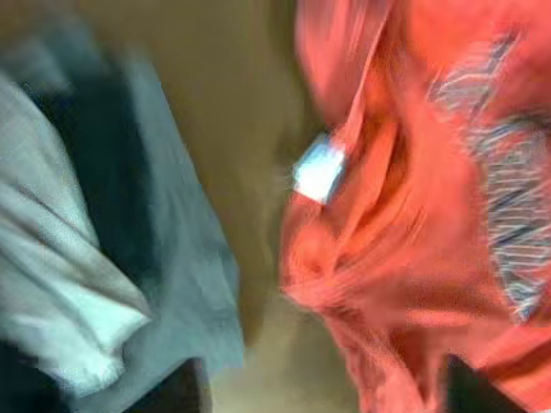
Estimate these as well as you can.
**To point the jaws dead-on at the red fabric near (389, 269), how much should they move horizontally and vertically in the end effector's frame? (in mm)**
47 millimeters to the right, 88 millimeters down.

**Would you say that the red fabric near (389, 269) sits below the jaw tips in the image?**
No.

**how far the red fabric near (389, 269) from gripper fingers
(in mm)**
Around 217 millimeters.

